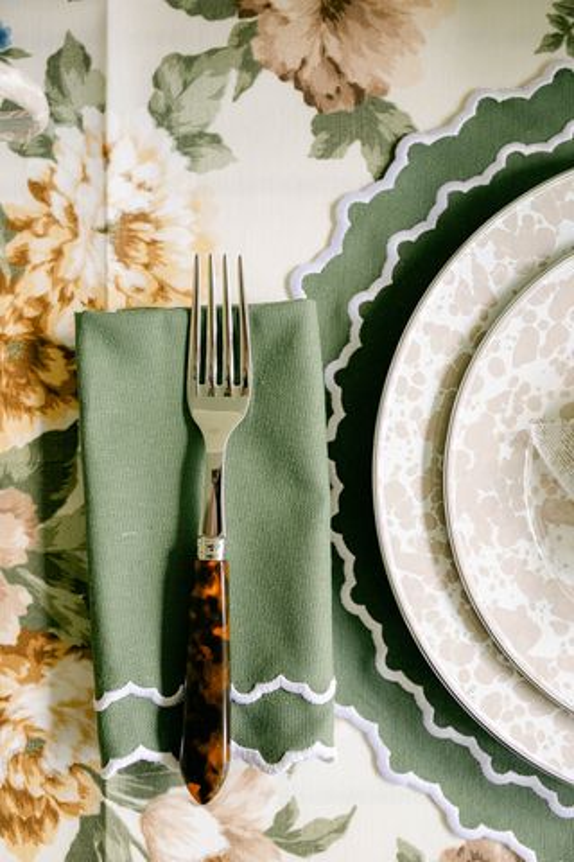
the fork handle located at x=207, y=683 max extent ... 0.096 m
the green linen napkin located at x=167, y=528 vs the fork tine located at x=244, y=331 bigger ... the green linen napkin
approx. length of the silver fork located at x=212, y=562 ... 0.213 m
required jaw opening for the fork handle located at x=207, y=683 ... 0.017 m
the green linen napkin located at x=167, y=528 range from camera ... 0.652 m
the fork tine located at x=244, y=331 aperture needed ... 0.004 m
